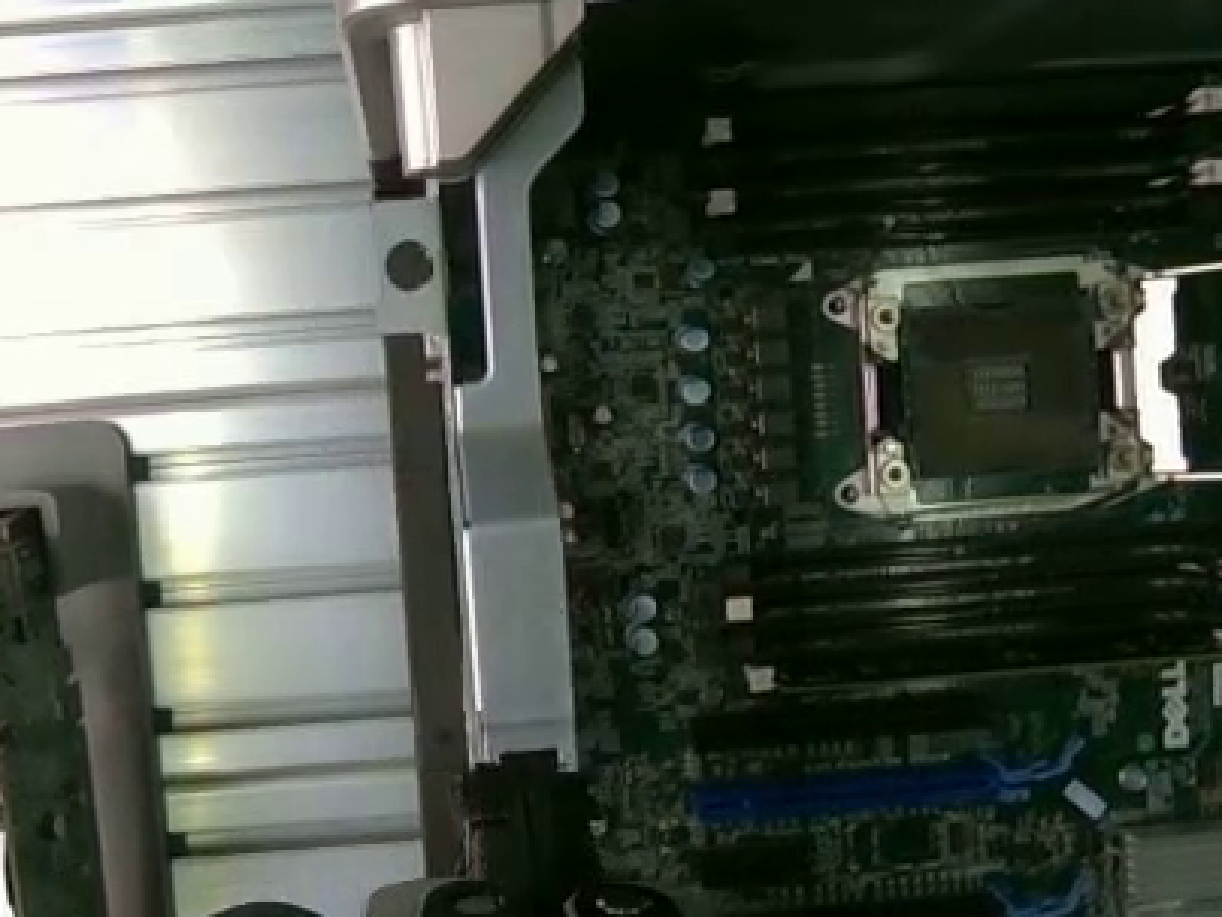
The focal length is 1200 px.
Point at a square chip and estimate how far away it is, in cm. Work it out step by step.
Location: (1002, 367)
Edge pixels: (906, 379), (1099, 374)
Size in the image = sqrt((1099 - 906)**2 + (379 - 374)**2) = 193 px
Physical size ~ 5.8 cm
Distance = focal length * physical size / size in the image = 1200 * 5.8 / 193 = 36.1 cm
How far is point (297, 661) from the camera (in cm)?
37.2
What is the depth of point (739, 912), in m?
0.358
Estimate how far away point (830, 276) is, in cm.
35.2
